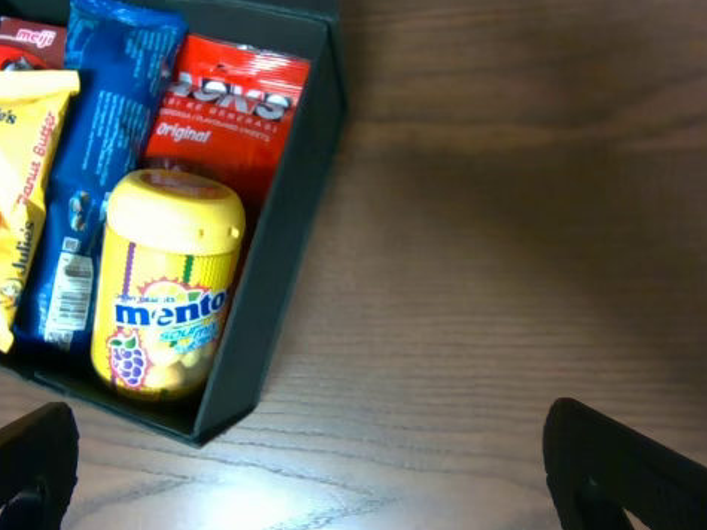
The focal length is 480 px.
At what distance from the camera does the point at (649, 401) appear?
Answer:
249 millimeters
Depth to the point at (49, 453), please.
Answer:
83 millimeters
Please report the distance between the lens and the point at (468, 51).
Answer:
278 millimeters
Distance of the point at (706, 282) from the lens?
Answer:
255 millimeters
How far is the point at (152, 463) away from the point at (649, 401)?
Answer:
258 millimeters
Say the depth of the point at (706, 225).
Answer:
258 millimeters
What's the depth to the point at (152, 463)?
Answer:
256 millimeters
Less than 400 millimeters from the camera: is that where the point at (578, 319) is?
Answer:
yes
